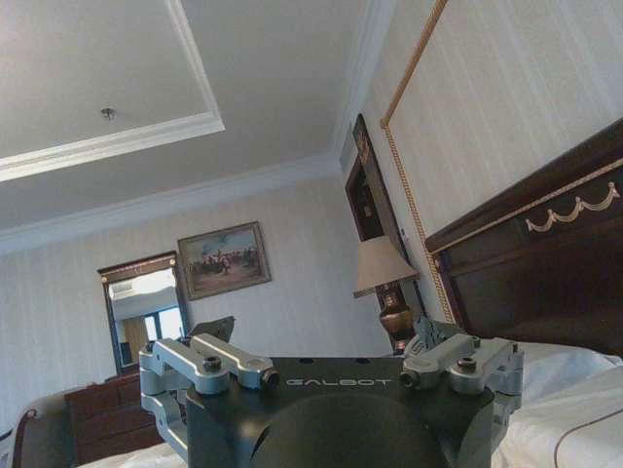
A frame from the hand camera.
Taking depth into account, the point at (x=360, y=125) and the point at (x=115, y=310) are 2.7 m apart.
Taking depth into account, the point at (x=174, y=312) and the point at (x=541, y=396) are 3.2 m apart.
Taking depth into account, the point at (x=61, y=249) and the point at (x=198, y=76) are 2.3 m apart.
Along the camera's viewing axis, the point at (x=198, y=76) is 2.4 m out.
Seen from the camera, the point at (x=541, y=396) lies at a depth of 1.0 m.
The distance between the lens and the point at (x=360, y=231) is 3.7 m.
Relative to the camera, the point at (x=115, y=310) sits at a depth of 3.5 m.
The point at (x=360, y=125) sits 2.8 m from the camera.
